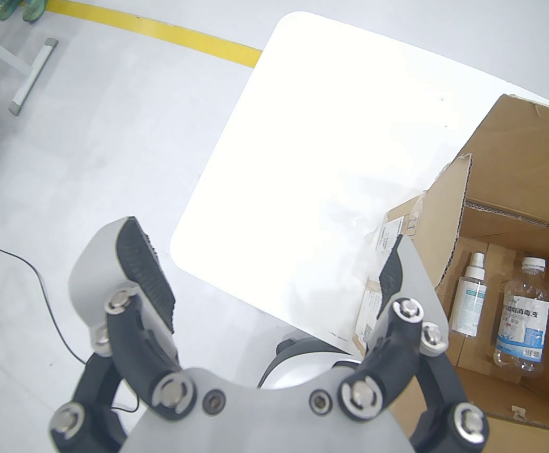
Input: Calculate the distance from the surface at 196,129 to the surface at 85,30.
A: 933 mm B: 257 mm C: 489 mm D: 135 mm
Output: A
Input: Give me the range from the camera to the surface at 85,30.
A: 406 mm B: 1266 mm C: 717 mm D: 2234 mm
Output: B
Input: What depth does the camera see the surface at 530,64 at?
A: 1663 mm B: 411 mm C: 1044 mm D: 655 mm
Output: C
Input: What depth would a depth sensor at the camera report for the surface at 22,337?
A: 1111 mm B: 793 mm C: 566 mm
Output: A
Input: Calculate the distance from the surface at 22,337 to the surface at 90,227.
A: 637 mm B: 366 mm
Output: A
